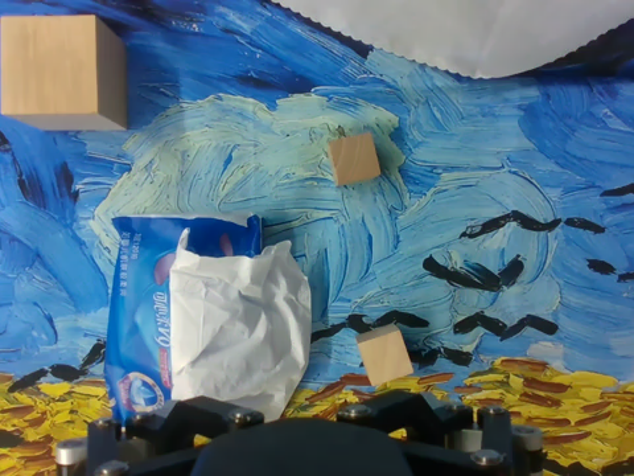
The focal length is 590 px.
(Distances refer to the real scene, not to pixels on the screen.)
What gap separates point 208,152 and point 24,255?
14.4 centimetres

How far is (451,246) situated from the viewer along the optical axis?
418 millimetres

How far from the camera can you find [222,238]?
1.238ft

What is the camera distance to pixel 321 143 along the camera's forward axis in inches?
16.28

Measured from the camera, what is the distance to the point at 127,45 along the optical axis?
0.41 m

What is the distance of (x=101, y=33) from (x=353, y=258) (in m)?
0.22

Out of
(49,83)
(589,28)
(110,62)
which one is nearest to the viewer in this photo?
(49,83)

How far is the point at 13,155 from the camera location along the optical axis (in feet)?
1.34

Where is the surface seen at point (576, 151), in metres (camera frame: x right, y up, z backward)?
(0.182, 0.061, -0.421)

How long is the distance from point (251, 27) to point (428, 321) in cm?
23.9

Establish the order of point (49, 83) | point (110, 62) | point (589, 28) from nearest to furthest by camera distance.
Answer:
point (49, 83), point (110, 62), point (589, 28)

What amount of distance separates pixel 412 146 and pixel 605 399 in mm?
224

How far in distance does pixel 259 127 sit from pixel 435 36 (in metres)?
0.14

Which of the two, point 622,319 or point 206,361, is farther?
point 622,319

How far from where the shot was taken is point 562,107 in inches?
16.53

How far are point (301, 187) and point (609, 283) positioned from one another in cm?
22.6

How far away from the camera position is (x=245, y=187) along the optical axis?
41.3 centimetres

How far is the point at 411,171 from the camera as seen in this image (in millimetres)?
416

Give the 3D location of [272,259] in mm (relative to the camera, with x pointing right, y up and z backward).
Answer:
(-28, -14, -372)

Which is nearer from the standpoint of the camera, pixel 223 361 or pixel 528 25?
pixel 223 361

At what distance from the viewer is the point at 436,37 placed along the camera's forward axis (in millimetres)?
412

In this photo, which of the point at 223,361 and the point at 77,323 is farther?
the point at 77,323

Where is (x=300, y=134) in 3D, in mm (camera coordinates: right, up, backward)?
(-11, 72, -413)
